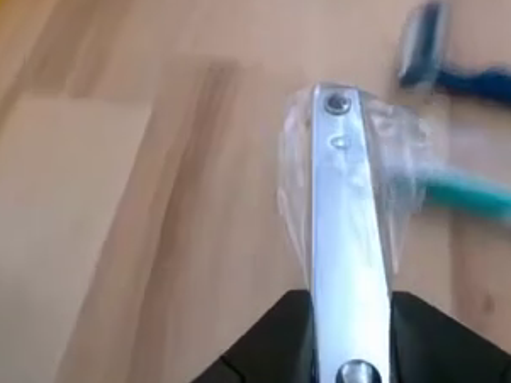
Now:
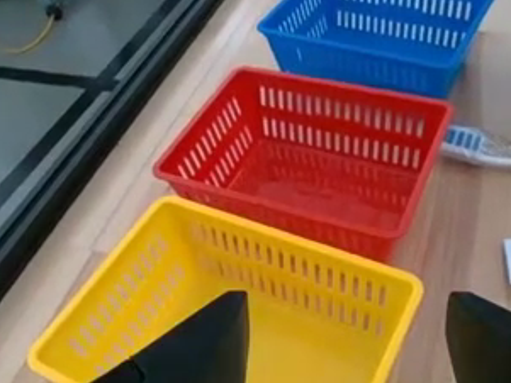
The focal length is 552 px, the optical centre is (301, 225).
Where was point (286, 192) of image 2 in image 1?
out of view
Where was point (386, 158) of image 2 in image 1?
out of view
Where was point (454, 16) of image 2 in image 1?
out of view
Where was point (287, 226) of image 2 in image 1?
out of view
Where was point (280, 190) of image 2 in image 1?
out of view
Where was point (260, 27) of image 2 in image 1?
out of view
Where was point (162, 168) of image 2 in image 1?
out of view
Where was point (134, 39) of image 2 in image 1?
out of view
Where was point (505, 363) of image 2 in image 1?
on the gripper
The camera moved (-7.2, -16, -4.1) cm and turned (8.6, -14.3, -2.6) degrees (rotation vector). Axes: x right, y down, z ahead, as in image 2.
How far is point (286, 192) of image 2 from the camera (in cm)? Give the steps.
Same point in image 1: out of view, so can't triangulate
Depth by eye ≈ 37.7 cm
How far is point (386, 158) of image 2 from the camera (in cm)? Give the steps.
Same point in image 1: out of view, so can't triangulate
Depth by eye ≈ 37.0 cm
